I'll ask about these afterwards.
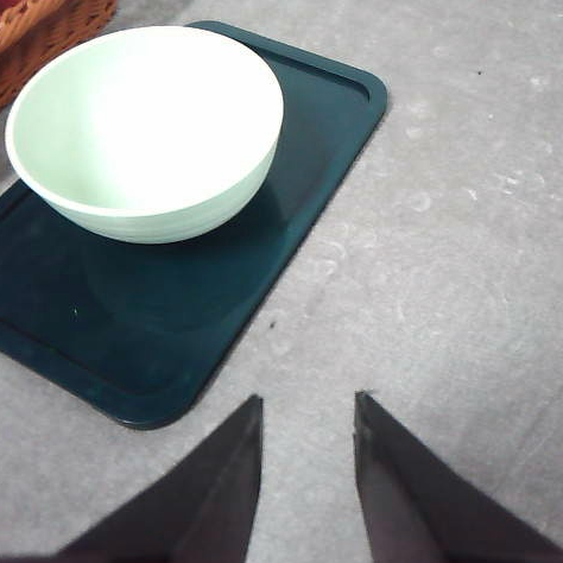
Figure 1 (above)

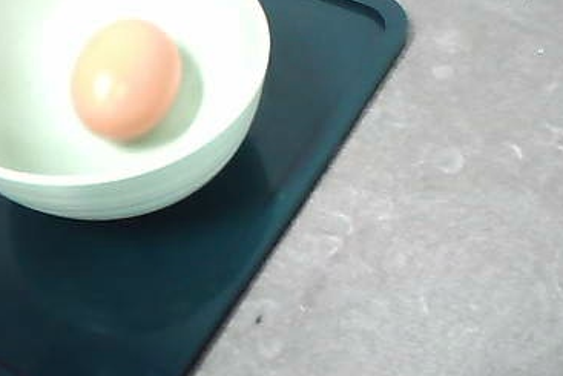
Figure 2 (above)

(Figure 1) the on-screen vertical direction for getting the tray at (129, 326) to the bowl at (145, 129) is up
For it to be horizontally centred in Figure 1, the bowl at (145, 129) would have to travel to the right.
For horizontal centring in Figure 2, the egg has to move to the right.
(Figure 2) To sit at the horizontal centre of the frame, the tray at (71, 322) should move right.
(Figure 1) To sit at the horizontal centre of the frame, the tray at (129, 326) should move right.
